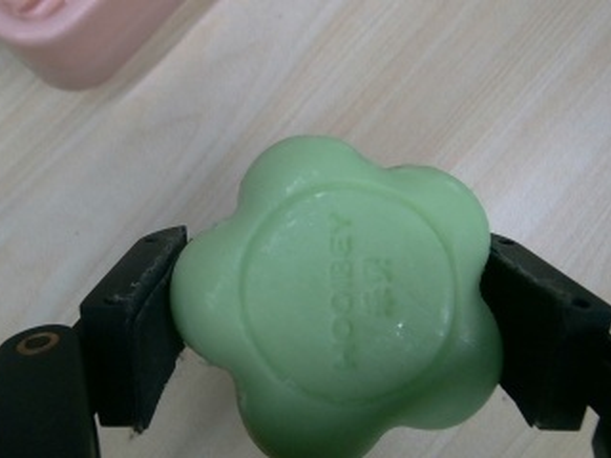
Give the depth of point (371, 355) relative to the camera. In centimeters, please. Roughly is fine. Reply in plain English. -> From the lens, point (371, 355) is about 7 centimeters away.
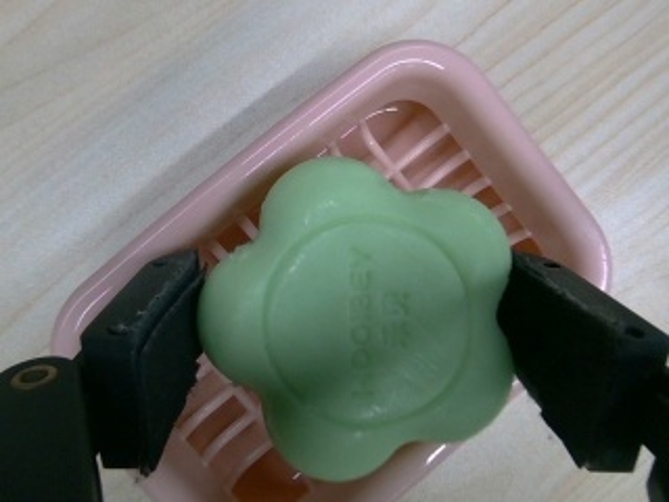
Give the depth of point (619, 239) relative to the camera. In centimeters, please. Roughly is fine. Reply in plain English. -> From the lens, point (619, 239) is about 15 centimeters away.
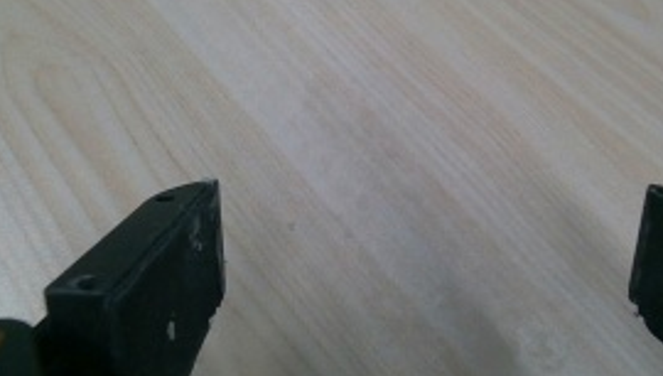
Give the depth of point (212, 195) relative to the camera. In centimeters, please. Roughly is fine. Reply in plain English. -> From the lens, point (212, 195) is about 9 centimeters away.
